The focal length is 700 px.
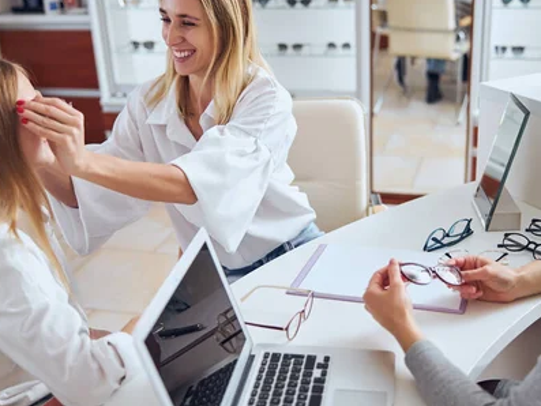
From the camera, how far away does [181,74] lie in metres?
1.69

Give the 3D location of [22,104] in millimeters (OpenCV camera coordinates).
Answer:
(-417, -166, 1201)

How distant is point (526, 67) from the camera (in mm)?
3508

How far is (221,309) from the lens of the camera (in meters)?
1.10

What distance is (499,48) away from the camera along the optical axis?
11.5ft

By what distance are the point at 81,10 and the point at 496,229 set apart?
3208mm

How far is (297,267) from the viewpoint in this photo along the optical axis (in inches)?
59.3

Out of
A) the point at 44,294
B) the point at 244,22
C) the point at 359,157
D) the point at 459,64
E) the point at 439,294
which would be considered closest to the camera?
the point at 44,294

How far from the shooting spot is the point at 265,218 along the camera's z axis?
175 centimetres

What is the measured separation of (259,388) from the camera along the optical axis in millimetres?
1091

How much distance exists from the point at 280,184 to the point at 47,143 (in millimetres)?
625

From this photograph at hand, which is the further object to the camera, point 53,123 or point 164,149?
point 164,149

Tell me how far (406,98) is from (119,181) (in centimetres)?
446

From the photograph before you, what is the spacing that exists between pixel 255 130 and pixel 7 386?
724mm

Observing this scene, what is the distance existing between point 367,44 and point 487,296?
7.34 ft

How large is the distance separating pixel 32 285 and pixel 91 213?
0.60 metres

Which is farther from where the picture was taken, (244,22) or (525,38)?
(525,38)

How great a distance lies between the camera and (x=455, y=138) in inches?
179

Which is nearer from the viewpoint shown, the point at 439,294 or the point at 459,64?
the point at 439,294

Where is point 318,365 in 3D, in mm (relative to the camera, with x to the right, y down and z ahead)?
(78, 266, 1148)

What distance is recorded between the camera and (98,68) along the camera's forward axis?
4.00 metres

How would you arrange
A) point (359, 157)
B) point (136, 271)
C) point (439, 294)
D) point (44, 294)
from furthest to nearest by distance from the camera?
point (136, 271)
point (359, 157)
point (439, 294)
point (44, 294)

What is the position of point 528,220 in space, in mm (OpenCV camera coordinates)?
(636, 42, 1710)
